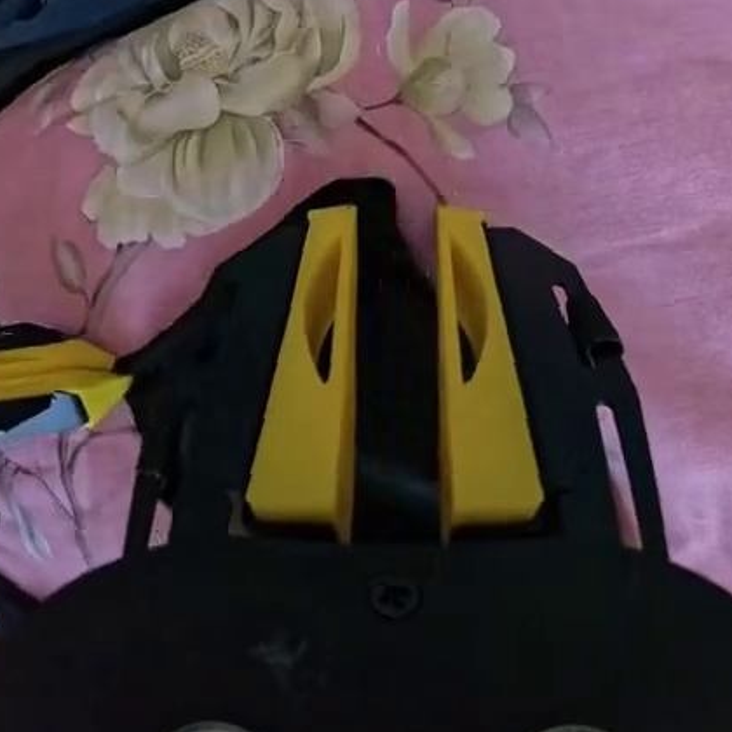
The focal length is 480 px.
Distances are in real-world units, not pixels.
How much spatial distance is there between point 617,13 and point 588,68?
0.030 m

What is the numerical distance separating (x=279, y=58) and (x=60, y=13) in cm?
13.7

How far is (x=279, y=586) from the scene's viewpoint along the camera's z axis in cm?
5.6

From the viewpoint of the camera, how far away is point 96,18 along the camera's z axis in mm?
199

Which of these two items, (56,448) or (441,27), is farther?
(56,448)

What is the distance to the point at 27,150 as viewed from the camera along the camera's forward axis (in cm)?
24.6

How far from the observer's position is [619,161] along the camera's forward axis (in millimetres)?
148

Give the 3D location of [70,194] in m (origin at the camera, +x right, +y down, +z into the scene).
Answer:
(-0.166, -0.083, 0.232)

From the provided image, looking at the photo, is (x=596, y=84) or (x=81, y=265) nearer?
(x=596, y=84)

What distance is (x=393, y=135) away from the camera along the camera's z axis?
7.07 inches

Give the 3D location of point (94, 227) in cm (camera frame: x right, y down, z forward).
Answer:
(-14.3, -6.3, 22.7)

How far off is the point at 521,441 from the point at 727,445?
127mm

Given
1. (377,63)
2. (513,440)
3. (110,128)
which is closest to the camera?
(513,440)

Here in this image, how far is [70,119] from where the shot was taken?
23.1 centimetres

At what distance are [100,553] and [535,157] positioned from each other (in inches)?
11.41

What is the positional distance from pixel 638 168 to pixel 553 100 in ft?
0.137

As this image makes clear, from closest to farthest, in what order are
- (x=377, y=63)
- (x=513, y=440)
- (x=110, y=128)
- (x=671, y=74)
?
(x=513, y=440) → (x=671, y=74) → (x=377, y=63) → (x=110, y=128)

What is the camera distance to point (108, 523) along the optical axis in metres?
0.241

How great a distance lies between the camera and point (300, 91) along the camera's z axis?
0.192 metres

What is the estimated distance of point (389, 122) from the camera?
17.9 centimetres

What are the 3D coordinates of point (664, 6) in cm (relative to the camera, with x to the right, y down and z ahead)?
(12.1, -13.3, 13.2)

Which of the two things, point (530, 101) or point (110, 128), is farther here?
point (110, 128)

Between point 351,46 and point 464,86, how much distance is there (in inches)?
2.31
